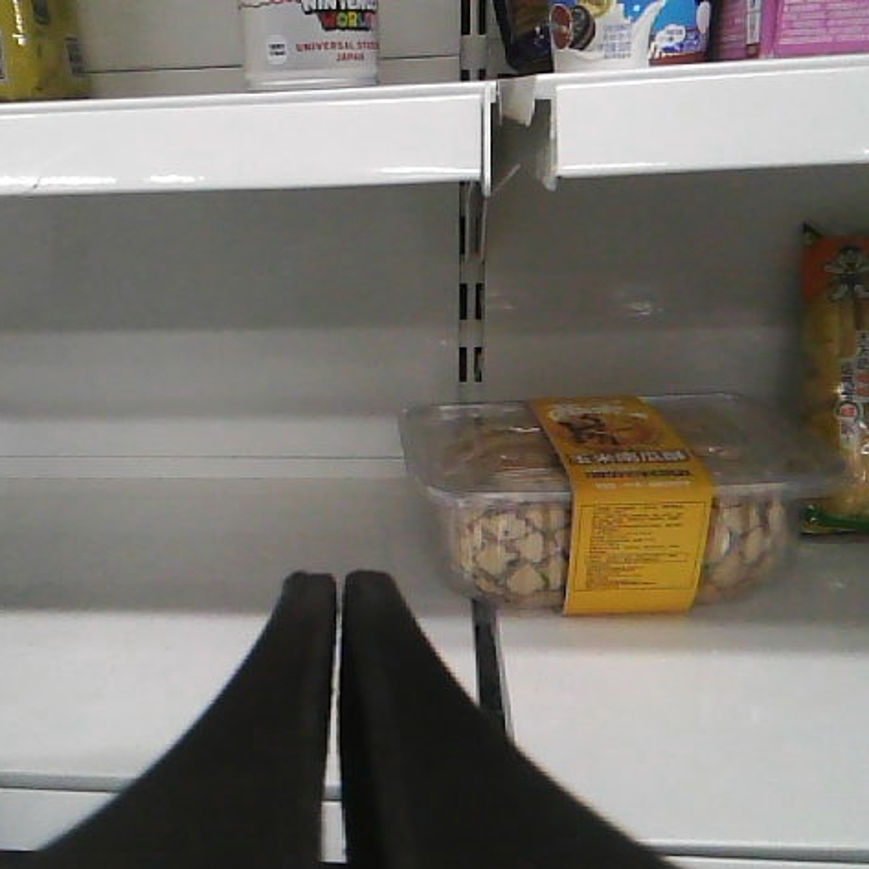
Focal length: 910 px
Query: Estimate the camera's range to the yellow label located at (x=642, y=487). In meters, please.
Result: 0.482
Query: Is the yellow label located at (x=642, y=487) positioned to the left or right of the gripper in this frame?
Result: right
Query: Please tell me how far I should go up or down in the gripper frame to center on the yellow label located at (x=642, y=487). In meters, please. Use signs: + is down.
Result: 0.141
